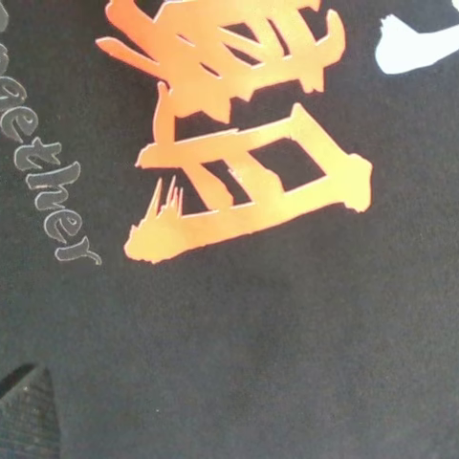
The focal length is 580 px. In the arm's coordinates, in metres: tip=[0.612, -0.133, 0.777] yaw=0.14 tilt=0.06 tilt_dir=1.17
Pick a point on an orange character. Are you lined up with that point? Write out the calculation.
Orange character: at (241, 183)
Going straight down, the gripper lands at: (255, 257)
Gap right in the picture: about -0.005 m
Gap up in the picture: about 0.024 m
Picture right, in the arm's axes = (cos(yaw), sin(yaw)) = (cos(0.14), sin(0.14)) = (0.990, 0.140)
Picture up, in the arm's axes = (-sin(yaw), cos(yaw)) = (-0.140, 0.990)
Move = gap right * picture right + gap up * picture up = -0.005 * (0.990, 0.140) + 0.024 * (-0.140, 0.990) = (-0.008, 0.023) m
Goal = tip + move = (0.612, -0.133) + (-0.008, 0.023) = (0.604, -0.110) m
Distance to move = sqrt((-0.008)^2 + 0.023^2) = 0.024 m
Lined up (within 0.02 m)? 0.024 >= 0.02, so no
